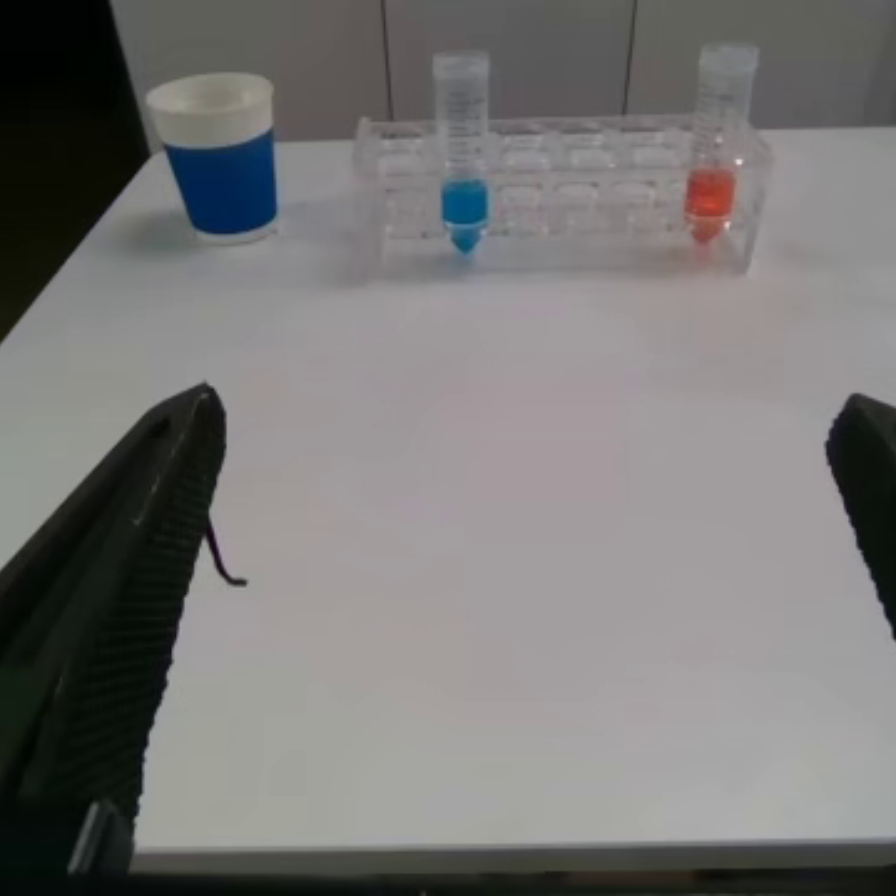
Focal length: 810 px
Question: I'd like the distance from the camera to the blue-pigment test tube at pixel (x=456, y=65). No need to be exact.
Answer: Approximately 44 cm.

Question: Before the grasp: does the cup at pixel (x=207, y=108) fit within a 4 cm grip aperture? (Y/N)
Answer: N.

Question: Give the true size of the cup at pixel (x=207, y=108) along its longest axis. No need to be exact.
Answer: Approximately 11 cm.

